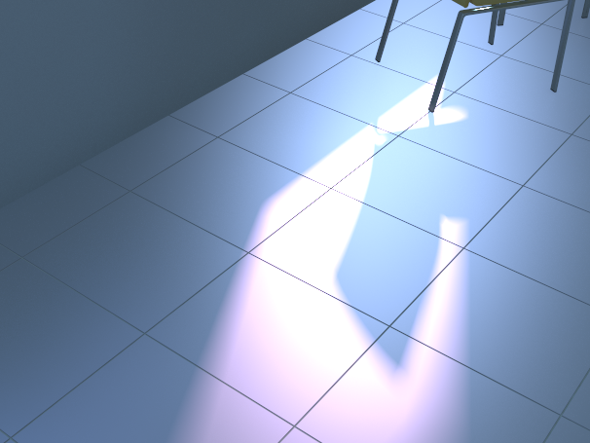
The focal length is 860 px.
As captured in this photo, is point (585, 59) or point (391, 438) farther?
point (585, 59)

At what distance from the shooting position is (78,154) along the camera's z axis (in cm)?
228

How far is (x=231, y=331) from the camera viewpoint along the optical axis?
1830 millimetres

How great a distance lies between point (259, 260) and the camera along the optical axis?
203 centimetres

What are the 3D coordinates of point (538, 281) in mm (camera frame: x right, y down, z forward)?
(567, 140, 2029)

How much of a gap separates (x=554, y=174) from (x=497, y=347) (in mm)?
741

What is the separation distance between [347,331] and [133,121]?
0.95 m

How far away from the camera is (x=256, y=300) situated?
1.91 metres

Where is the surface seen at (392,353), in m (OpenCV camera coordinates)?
(0.20, 0.28, 1.81)

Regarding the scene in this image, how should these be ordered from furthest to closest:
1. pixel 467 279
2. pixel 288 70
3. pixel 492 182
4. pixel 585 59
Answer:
pixel 585 59 > pixel 288 70 > pixel 492 182 > pixel 467 279

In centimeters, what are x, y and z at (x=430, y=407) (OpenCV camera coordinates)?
(26, 36, 170)

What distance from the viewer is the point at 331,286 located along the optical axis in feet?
6.45

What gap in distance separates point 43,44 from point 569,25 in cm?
157

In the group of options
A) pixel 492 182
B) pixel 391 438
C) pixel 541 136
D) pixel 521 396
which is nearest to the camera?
pixel 391 438

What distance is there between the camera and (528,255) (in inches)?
82.9

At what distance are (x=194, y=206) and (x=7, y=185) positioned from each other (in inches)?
18.2

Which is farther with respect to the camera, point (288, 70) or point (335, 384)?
point (288, 70)

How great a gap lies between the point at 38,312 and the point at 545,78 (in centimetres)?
185

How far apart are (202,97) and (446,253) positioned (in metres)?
0.95

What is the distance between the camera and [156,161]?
2.33 m

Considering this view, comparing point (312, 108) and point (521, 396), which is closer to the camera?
point (521, 396)

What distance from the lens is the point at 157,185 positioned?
7.35 ft

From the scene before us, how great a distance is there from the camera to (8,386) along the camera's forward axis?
167 cm
